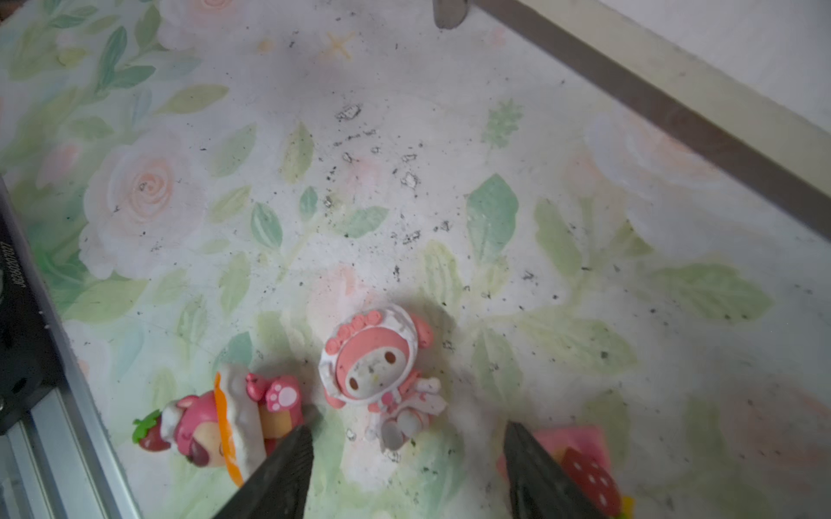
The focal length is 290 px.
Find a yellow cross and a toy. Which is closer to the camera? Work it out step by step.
Yellow cross: pixel (336, 44), depth ≈ 22.4 cm
Toy: pixel (368, 357), depth ≈ 13.0 cm
Comparison: 13.0 < 22.4
Closer: toy
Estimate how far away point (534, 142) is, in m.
0.18
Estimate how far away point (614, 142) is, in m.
0.17
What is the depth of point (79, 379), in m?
0.19
